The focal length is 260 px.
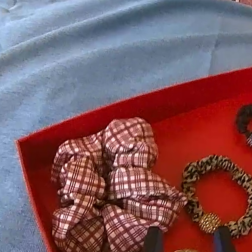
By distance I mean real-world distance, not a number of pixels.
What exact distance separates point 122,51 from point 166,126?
0.116m

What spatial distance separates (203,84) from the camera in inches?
8.19

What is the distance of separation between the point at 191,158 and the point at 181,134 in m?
0.024

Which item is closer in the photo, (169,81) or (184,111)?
(184,111)

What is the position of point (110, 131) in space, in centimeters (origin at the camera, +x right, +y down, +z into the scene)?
(-1.0, 0.3, 16.5)

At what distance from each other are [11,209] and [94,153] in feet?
0.246

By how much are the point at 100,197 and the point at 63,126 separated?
2.25 inches

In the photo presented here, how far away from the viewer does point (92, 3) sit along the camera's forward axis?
1.150ft

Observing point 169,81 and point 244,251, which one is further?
point 169,81

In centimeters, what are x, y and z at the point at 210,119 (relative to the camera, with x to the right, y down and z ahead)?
(7.2, -0.6, 21.4)

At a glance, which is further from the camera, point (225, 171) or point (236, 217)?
point (225, 171)

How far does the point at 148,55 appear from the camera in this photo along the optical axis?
0.281 metres

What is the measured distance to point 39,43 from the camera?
0.969 feet

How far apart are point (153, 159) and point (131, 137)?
0.021 meters

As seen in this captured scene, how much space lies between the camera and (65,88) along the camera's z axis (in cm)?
24.1

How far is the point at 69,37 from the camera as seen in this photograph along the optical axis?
1.001ft

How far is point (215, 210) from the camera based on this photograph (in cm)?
15.5

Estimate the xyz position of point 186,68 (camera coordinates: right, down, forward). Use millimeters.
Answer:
(64, -64, 276)

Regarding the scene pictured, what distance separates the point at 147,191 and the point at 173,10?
1.008ft

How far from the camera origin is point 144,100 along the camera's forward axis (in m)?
0.191

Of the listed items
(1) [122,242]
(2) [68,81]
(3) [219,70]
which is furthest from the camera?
(3) [219,70]

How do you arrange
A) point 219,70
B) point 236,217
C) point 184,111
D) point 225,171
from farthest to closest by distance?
point 219,70
point 184,111
point 225,171
point 236,217

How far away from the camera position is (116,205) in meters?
0.141
